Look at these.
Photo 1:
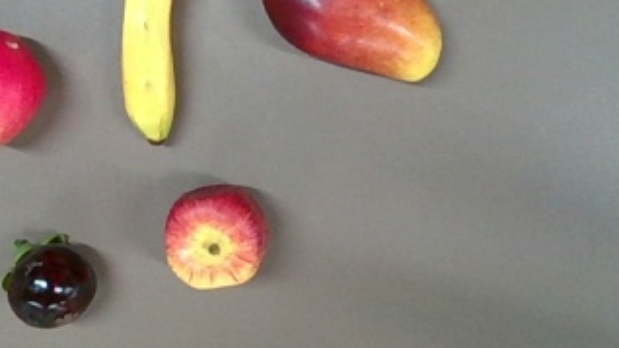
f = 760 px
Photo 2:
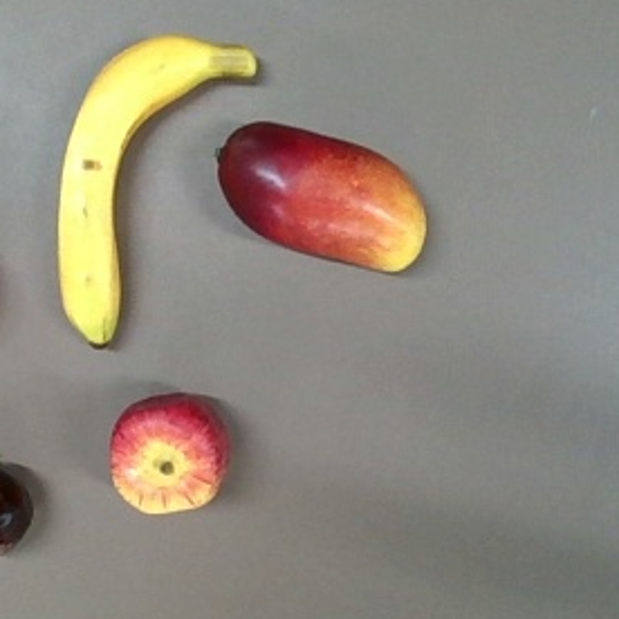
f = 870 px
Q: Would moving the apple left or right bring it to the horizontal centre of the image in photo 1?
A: right
